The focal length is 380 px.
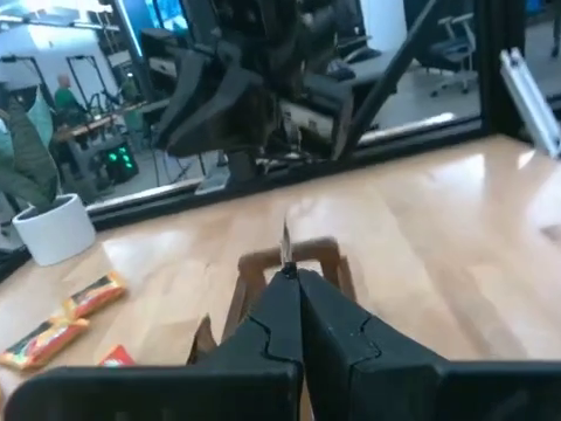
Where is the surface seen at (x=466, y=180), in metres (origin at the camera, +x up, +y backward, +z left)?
(0.033, -0.432, -0.206)

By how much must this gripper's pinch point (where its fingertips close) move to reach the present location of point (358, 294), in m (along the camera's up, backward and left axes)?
(-0.044, -0.187, -0.056)

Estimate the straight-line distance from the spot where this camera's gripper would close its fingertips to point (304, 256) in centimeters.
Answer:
15.0

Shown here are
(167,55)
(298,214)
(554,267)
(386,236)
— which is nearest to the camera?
(554,267)

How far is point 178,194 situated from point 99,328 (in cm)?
31.1

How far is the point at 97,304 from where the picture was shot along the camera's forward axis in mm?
369

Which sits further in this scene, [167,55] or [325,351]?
[167,55]

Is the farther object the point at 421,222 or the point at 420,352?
the point at 421,222

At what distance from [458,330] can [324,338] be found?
199 mm

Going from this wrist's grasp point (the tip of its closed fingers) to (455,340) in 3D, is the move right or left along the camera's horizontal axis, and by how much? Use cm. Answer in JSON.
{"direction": "right", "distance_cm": 10.2}

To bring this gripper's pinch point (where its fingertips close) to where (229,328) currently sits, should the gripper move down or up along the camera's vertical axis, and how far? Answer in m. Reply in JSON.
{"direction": "down", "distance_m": 0.050}

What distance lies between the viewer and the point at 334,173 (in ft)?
1.833

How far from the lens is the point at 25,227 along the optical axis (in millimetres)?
499

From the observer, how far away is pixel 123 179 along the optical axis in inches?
187.45

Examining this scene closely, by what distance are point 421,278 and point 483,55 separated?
0.362 m

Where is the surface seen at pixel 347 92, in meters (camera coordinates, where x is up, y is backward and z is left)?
(0.074, -0.242, -0.042)

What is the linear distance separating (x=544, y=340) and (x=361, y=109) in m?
0.379

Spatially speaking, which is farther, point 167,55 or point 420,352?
point 167,55

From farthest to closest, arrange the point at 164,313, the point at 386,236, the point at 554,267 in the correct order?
1. the point at 386,236
2. the point at 164,313
3. the point at 554,267

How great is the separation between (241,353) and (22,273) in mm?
592

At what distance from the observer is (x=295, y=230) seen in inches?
16.80

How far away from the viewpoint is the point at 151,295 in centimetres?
37.3

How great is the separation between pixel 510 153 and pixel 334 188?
0.211m

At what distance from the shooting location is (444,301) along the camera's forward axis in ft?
0.874

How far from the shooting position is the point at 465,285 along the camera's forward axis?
0.275 meters

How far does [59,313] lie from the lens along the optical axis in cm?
38.5

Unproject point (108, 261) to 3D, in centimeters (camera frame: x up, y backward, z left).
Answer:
(-6.7, -48.1, 22.6)
